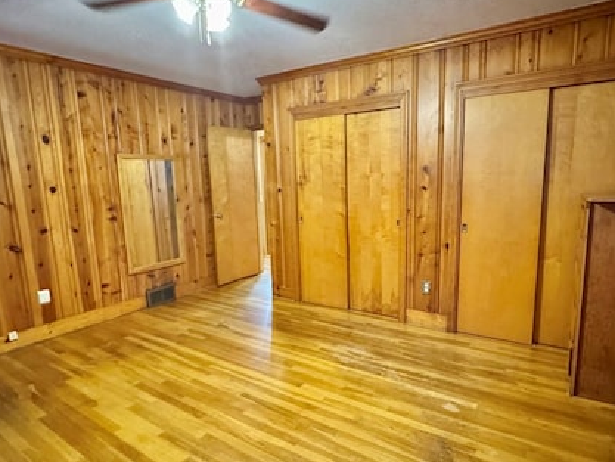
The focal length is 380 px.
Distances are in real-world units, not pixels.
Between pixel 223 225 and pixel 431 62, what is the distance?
3.07 m

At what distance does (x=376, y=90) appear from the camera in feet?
11.1

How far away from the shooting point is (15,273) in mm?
3271

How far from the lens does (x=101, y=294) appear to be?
3806 millimetres

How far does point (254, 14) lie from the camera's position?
2508 mm

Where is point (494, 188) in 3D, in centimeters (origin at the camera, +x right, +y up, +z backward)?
(148, 33, -291)

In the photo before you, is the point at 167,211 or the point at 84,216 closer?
the point at 84,216

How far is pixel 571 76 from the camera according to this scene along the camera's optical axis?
255cm

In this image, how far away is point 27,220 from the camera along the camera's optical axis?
131 inches

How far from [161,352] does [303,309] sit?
144 cm

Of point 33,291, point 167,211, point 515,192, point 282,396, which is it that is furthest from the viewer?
point 167,211

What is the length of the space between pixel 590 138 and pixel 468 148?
811mm

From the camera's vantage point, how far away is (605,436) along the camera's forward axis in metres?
1.85

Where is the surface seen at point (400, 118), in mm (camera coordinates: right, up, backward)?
(823, 974, -3297)

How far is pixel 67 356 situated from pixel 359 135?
308cm

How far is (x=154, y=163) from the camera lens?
421 centimetres

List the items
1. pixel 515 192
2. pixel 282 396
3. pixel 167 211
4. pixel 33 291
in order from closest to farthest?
pixel 282 396 → pixel 515 192 → pixel 33 291 → pixel 167 211

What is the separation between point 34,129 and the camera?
10.9ft

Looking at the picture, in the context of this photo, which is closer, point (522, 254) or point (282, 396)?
point (282, 396)

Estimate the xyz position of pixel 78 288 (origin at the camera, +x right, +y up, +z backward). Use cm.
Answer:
(-212, -54, -365)

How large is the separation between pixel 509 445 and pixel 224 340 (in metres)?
2.21

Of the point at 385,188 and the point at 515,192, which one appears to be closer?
the point at 515,192

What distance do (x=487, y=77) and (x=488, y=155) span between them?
59 centimetres
